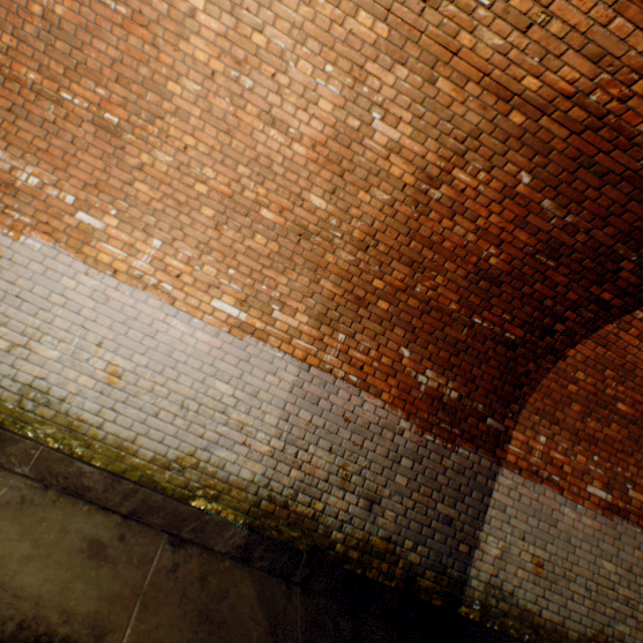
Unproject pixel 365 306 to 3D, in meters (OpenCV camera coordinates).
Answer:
(0.49, -0.18, 4.22)

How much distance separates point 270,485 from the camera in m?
3.64

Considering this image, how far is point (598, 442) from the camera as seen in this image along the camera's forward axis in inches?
191

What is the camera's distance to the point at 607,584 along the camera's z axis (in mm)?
4560

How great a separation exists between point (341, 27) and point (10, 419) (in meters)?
4.40

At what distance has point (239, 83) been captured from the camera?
351 cm

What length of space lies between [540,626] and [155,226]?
5946mm

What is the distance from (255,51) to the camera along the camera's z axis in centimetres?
334

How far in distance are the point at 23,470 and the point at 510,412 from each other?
5.00 meters

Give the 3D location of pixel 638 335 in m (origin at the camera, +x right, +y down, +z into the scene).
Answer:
(3.76, 0.16, 4.56)

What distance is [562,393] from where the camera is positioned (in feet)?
15.6

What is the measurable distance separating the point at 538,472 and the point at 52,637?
4.80 m

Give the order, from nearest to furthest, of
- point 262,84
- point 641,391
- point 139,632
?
point 139,632
point 262,84
point 641,391

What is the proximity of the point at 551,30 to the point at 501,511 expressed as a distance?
4.55m

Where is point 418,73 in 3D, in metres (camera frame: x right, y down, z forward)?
(0.84, -2.18, 3.23)

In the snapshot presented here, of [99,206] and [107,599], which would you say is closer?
[107,599]

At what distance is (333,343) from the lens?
13.4 feet

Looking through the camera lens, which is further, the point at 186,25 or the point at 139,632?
the point at 186,25

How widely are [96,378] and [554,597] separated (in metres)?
5.42

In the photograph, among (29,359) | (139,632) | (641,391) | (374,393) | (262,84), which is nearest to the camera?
(139,632)

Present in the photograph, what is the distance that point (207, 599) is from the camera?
281 centimetres

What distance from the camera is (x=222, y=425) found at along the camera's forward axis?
3.61 meters
